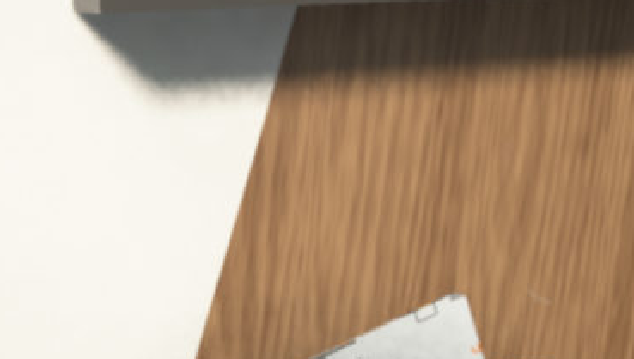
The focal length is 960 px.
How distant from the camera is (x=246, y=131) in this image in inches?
8.09

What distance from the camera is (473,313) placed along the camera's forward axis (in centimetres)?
23.4

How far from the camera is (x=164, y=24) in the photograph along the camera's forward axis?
0.195 m

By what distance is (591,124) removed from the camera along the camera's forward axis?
0.237 m

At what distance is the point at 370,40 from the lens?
21.2 centimetres

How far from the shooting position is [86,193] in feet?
0.642
